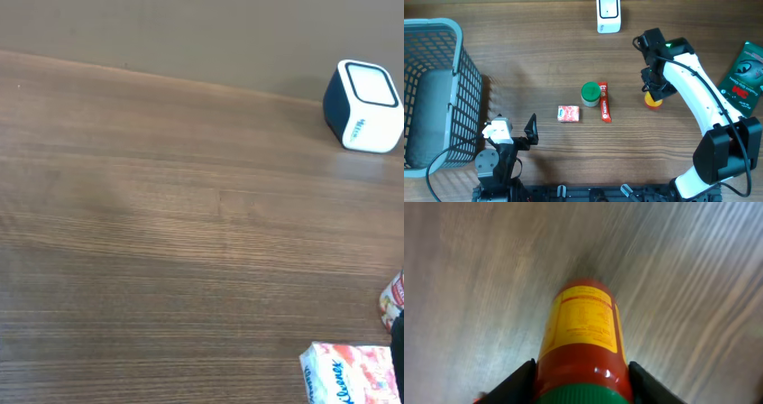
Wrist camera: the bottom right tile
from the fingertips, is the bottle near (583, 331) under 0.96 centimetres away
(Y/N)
N.
